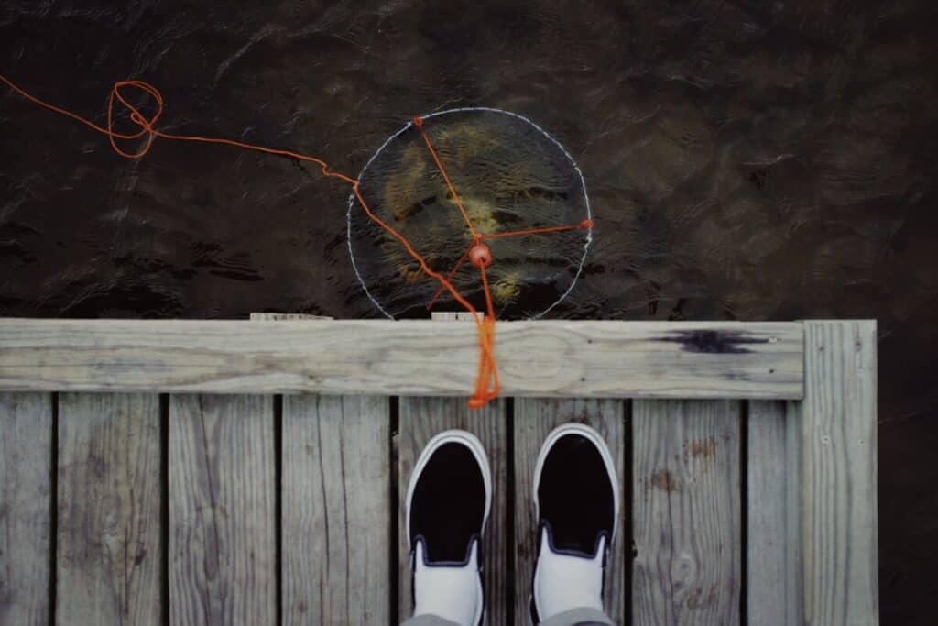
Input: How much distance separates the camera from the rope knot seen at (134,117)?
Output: 4.2 feet
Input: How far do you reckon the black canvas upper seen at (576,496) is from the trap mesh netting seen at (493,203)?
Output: 1.7 feet
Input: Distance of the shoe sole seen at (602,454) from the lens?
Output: 3.1 feet
